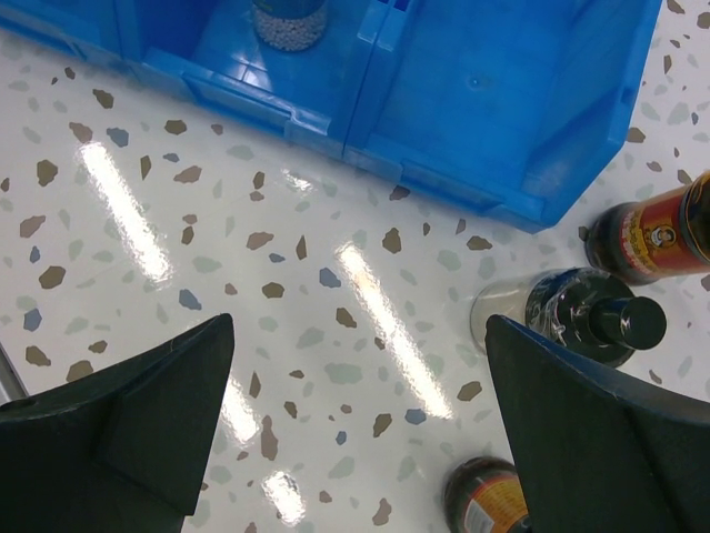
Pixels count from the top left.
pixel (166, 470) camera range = 10.1 cm
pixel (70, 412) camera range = 7.1 cm
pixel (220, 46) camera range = 34.2 cm
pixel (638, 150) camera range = 36.7 cm
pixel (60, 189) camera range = 32.0 cm
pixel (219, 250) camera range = 32.5 cm
